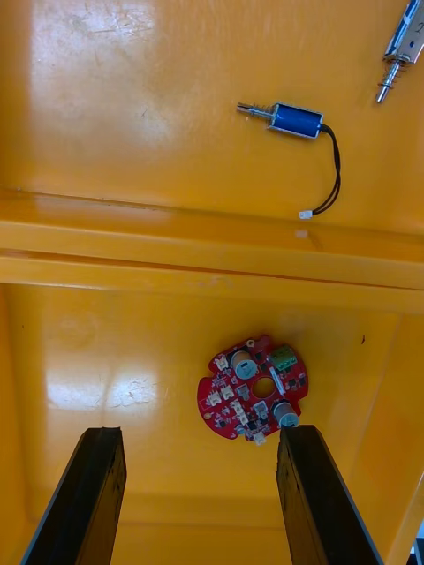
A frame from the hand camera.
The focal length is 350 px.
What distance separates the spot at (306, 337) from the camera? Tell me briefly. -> 27.1 cm from the camera.
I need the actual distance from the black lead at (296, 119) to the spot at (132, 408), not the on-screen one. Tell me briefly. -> Best guess: 24.8 cm.
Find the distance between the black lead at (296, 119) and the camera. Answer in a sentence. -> I'd estimate 20.8 cm.
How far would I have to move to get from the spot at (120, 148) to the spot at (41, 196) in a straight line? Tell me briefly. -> Close to 6.3 cm.
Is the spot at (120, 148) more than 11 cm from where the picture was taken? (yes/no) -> Yes
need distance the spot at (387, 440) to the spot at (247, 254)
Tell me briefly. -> Looks like 21.2 cm.
